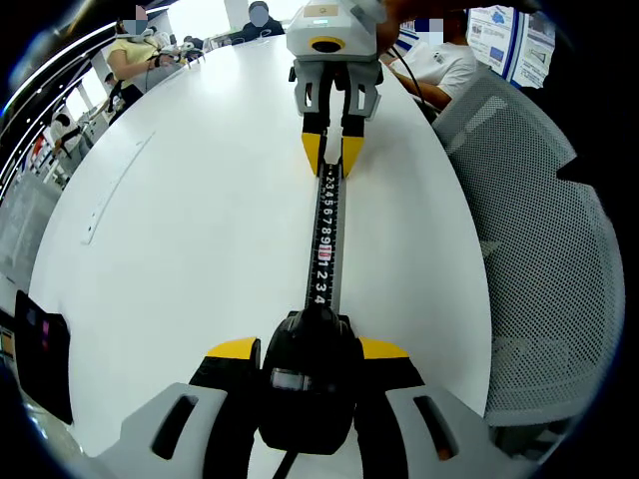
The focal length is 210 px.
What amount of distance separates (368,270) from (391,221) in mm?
61

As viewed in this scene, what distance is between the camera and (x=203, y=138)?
0.301m

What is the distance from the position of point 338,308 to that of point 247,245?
0.346 ft

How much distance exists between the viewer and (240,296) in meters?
0.178

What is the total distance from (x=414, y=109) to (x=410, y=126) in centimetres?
7.6

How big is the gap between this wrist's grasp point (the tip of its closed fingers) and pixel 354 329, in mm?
59

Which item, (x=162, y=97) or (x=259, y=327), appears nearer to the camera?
(x=259, y=327)

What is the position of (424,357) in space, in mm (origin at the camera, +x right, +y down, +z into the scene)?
(99, 102, 148)

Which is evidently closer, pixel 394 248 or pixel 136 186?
pixel 394 248

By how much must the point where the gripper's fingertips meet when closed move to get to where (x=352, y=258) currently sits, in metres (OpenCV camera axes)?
(0.033, -0.044, 0.075)

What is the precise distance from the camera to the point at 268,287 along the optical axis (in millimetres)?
181

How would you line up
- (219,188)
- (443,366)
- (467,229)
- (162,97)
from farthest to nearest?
(162,97) → (219,188) → (467,229) → (443,366)

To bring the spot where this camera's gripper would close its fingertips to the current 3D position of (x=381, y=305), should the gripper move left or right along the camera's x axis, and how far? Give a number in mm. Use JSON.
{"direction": "right", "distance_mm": 56}

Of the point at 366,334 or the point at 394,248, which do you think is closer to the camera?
the point at 366,334

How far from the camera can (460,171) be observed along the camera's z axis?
24.6 cm

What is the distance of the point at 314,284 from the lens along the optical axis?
17.8 cm

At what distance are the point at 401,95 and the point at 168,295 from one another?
1.732 ft

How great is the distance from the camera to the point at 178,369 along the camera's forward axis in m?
0.144

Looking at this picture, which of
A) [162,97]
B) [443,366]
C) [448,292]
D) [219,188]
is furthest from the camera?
[162,97]

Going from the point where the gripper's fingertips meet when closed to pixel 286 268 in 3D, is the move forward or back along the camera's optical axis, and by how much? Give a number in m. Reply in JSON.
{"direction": "forward", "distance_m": 0.073}

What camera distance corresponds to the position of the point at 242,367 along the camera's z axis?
0.247 ft

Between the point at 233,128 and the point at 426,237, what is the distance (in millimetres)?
337

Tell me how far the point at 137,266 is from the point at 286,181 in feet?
0.718

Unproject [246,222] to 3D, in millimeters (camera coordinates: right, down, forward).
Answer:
(-71, -22, 213)

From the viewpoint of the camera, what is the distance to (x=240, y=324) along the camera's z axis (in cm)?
16.6

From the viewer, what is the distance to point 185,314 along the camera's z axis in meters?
0.170

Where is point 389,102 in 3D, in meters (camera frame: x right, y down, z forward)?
(0.148, -0.274, 0.324)
